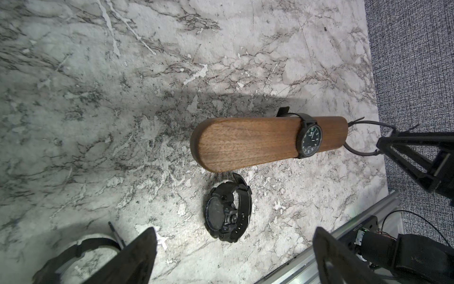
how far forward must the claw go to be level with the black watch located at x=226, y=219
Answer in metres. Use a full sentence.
The forward offset of the black watch located at x=226, y=219 from the gripper's fingertips along the gripper's axis is 0.063 metres.
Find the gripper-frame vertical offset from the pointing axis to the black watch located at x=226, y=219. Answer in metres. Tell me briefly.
You'd move 0.064 metres down.
